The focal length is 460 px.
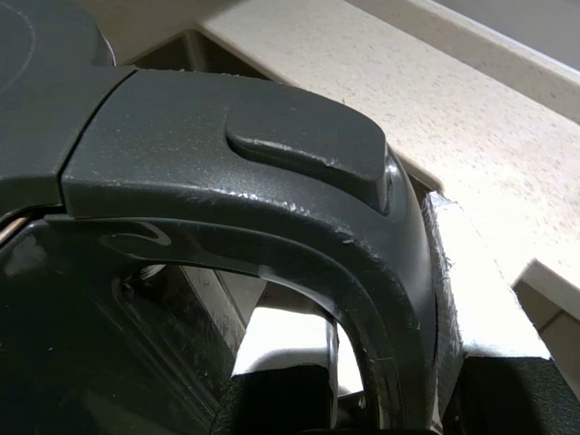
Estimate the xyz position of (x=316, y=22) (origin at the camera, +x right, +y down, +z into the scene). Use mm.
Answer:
(34, -242, 572)

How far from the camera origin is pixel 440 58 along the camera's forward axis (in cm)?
51.8

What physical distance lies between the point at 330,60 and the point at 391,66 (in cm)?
7.1

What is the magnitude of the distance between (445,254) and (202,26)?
55.7 cm

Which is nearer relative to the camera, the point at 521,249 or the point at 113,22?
the point at 521,249

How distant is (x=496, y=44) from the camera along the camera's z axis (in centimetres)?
45.5

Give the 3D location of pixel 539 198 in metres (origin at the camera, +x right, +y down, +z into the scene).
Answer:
(0.231, -0.018, 0.399)

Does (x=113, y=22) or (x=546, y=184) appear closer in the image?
(x=546, y=184)

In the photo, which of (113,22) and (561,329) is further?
(113,22)

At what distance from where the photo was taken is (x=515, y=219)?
1.275 ft

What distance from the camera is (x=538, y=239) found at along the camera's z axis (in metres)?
0.374

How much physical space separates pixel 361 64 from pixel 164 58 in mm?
239

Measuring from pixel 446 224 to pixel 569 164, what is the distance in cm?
39.5

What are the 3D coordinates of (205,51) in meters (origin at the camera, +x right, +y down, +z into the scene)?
(-0.101, -0.203, 0.577)

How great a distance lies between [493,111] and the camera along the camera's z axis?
0.464m

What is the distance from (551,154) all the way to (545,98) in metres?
0.064

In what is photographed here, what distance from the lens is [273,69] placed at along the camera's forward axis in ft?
1.740

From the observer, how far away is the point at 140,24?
58.2cm

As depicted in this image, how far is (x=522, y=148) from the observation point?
434 millimetres

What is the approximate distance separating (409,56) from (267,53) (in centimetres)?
16.7

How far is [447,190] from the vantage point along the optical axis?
1.356ft
